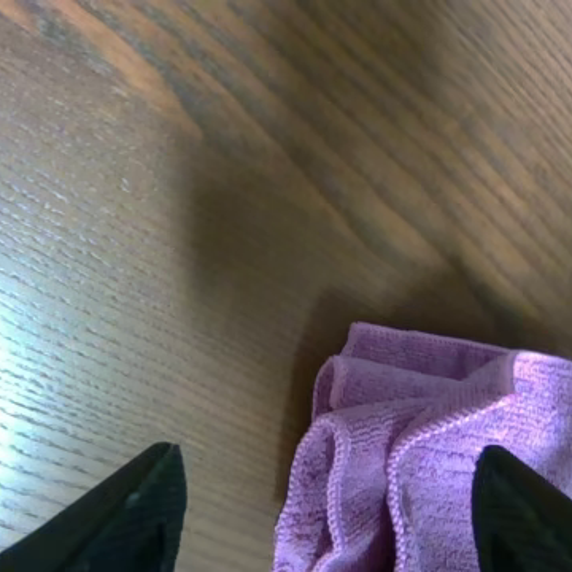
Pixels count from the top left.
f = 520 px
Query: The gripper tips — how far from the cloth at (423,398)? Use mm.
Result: About 108 mm from the cloth at (423,398).
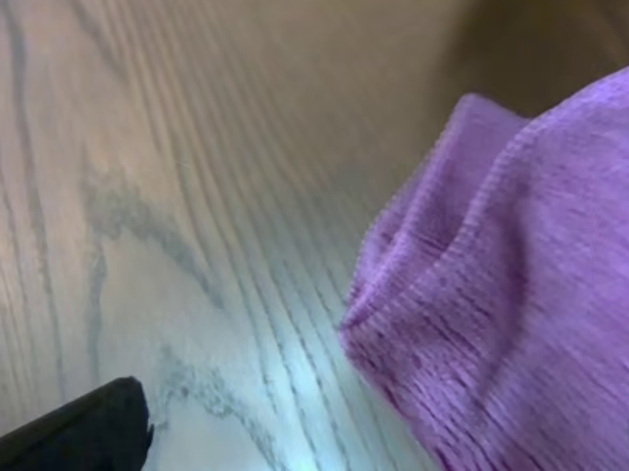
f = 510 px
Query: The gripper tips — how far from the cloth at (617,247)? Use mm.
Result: About 74 mm from the cloth at (617,247).
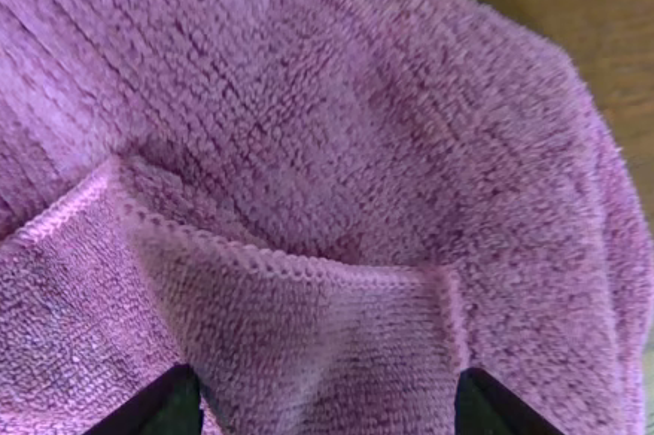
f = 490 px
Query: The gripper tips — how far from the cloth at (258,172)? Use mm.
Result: About 58 mm from the cloth at (258,172).
